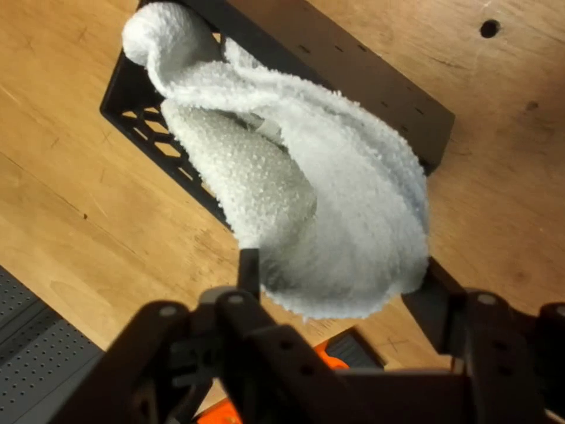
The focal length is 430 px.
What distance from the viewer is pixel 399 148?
0.145 meters

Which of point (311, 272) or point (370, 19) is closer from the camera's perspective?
point (311, 272)

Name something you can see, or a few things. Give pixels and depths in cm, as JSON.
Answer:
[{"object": "white crumpled terry cloth", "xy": [358, 171], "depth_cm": 14.5}]

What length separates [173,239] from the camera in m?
0.388

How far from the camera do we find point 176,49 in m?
0.174

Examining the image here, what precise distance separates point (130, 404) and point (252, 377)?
1.10 inches

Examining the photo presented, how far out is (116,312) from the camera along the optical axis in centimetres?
45.2

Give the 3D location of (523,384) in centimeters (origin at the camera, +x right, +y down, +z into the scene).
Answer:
(4.6, 3.3, 8.5)

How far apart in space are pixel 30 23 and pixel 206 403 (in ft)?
1.314

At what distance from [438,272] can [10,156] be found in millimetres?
456

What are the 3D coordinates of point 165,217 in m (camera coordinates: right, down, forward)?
(-0.106, 0.005, 0.384)

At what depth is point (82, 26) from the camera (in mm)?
353

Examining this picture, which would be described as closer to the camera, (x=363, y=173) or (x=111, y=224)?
(x=363, y=173)

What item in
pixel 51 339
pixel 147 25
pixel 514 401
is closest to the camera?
pixel 514 401

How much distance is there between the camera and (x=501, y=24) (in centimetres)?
24.6

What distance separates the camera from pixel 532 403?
79mm

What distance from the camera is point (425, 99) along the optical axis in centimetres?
25.8

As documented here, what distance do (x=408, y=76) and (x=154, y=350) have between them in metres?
0.234
